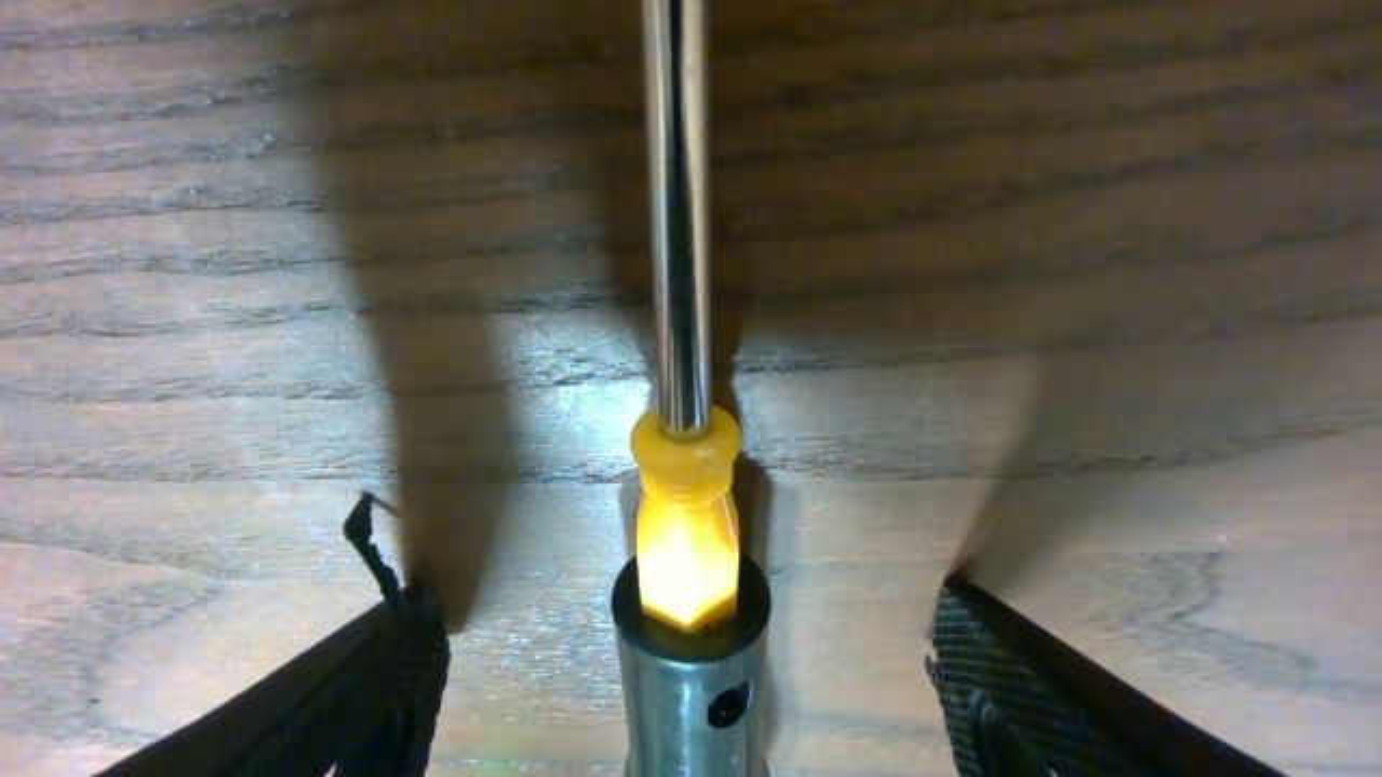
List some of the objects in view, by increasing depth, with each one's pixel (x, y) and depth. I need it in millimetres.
dark metal tube: [674, 31], 52 mm
yellow screwdriver: [685, 452], 65 mm
dark metal tube: [692, 702], 77 mm

